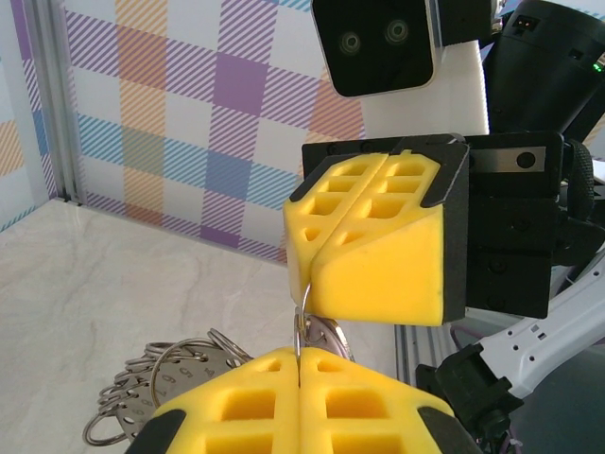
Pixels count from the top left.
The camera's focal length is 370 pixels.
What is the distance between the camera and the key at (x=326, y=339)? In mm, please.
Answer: 101 millimetres
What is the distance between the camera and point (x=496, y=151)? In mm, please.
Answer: 139 millimetres
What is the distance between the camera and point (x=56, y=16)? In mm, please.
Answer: 611 millimetres
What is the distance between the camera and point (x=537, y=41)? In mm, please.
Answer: 174 millimetres
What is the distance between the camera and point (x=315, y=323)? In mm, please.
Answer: 102 millimetres
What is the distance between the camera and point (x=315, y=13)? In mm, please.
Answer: 135 millimetres
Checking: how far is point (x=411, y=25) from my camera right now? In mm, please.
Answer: 127 millimetres
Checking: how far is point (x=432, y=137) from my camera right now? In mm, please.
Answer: 133 millimetres
